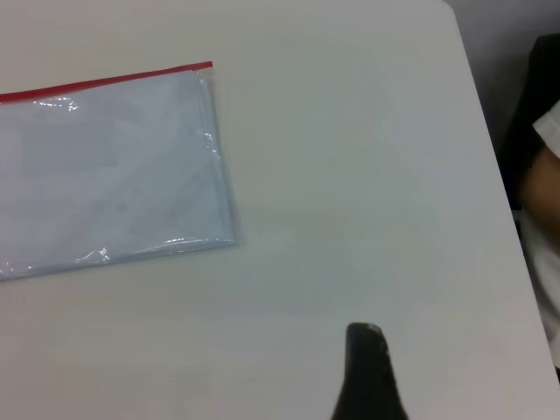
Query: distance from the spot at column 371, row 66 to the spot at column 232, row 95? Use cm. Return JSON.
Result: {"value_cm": 17.9}
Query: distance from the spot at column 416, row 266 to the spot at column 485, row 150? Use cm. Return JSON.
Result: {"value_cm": 17.6}
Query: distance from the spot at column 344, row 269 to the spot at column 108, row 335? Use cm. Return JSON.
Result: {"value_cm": 22.3}
